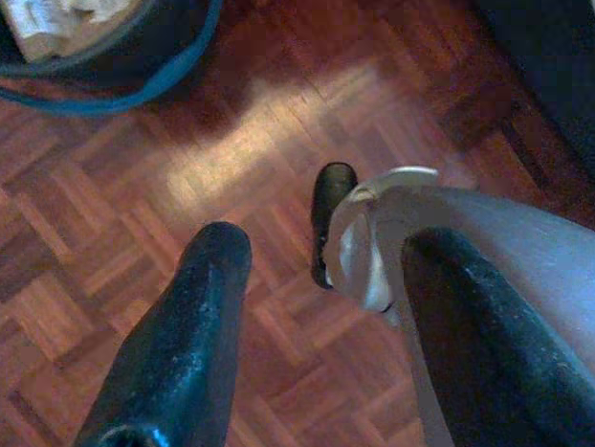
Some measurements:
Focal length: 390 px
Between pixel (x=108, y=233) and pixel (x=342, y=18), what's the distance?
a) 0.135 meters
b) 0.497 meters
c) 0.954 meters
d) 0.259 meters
b
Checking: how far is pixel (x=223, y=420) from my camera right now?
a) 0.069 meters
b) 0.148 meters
a
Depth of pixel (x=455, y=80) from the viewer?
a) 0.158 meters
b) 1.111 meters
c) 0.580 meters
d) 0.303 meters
c
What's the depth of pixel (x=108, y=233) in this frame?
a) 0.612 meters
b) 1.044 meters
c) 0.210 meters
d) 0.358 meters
a
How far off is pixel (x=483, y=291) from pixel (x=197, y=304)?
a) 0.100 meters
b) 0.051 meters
b
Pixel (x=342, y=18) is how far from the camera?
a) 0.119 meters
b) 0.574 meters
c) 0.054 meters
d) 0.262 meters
b
